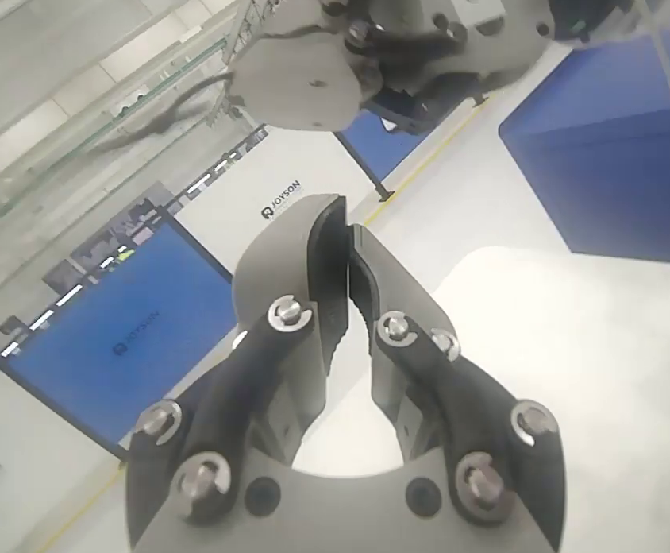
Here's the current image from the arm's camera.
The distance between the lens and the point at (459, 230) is 7.0 feet.
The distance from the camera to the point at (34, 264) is 17.6 feet.
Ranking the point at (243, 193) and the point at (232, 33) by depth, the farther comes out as the point at (232, 33).
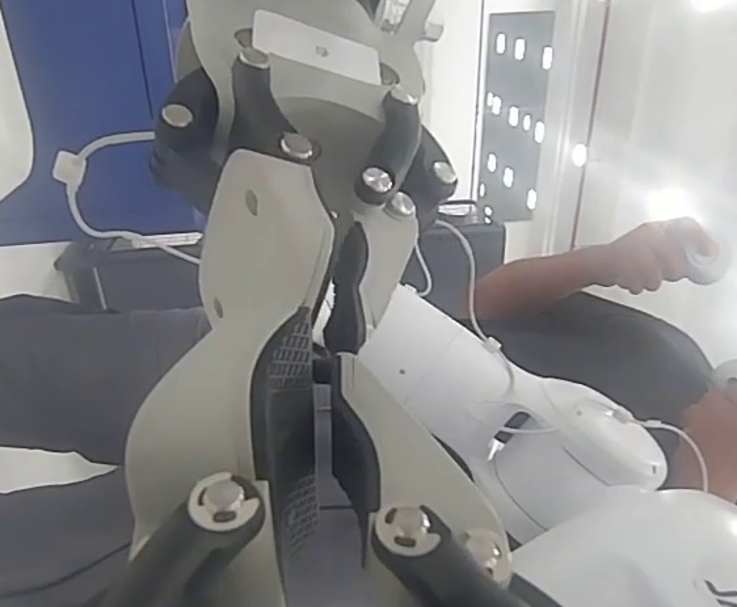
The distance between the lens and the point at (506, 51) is 23.6 feet.
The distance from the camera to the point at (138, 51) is 2.2 feet.
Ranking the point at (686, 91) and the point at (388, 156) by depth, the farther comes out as the point at (686, 91).
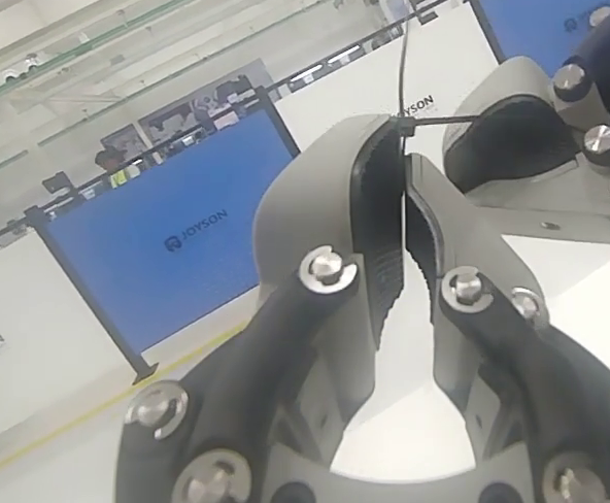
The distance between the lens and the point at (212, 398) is 0.3 feet.
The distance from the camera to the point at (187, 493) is 0.2 feet.
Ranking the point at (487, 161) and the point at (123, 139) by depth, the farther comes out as the point at (123, 139).
